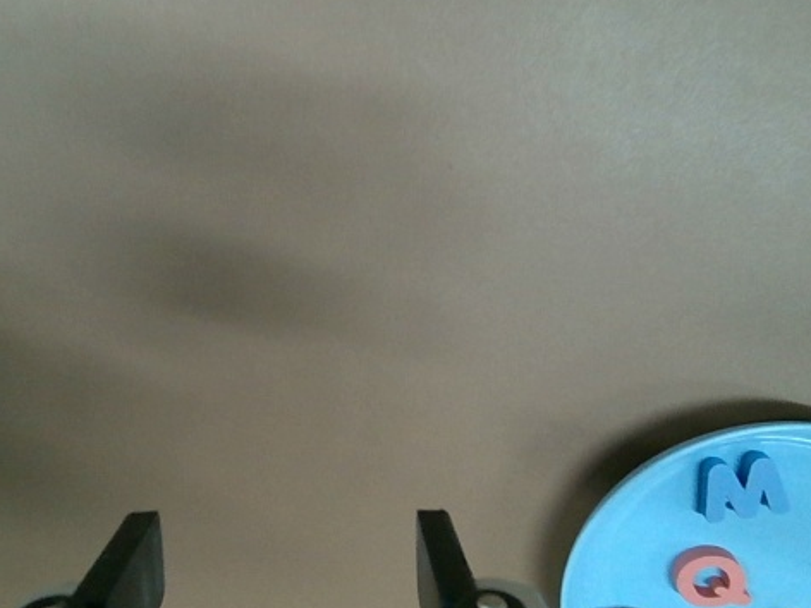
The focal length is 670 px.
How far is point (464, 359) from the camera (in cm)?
32.7
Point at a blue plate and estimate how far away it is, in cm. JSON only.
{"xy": [696, 548], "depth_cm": 33.2}
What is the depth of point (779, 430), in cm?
29.1
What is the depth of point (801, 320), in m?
0.300
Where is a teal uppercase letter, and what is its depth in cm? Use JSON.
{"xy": [746, 488], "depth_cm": 31.4}
